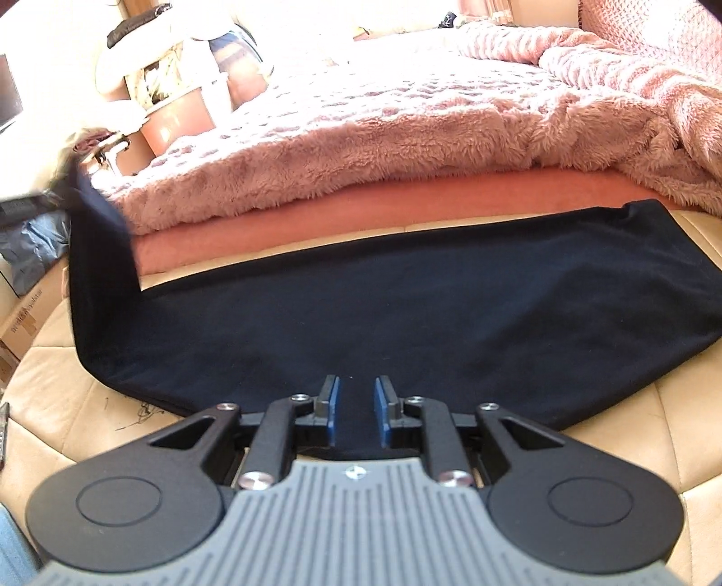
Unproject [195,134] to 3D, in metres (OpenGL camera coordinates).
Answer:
(-0.943, 0.960, -1.565)

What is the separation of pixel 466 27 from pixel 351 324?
1.677m

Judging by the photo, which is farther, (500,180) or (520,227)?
(500,180)

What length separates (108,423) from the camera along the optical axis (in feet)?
0.987

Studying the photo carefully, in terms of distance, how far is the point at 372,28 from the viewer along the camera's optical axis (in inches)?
65.19

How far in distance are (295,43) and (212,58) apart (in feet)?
1.913

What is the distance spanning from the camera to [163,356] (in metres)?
0.310

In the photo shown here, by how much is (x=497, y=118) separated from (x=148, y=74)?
193.7 cm

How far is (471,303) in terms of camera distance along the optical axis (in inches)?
9.84

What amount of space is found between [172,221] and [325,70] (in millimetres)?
1583

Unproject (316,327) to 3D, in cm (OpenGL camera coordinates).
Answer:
(-3.8, -2.1, -28.2)

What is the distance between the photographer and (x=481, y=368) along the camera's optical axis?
0.214 meters

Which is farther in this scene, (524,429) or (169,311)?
(169,311)

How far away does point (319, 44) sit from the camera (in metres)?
1.627

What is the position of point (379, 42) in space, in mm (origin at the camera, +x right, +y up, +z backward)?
(105, 1537, -1538)

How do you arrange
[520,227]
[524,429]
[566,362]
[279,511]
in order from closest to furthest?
[279,511], [524,429], [566,362], [520,227]

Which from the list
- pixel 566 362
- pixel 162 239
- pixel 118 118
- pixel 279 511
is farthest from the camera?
pixel 118 118

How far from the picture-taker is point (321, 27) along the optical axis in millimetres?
1637

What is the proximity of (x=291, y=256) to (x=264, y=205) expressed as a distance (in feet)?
0.521

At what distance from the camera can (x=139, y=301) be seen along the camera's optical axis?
1.254ft

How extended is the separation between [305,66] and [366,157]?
1814 mm

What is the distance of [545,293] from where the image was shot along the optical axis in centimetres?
23.2
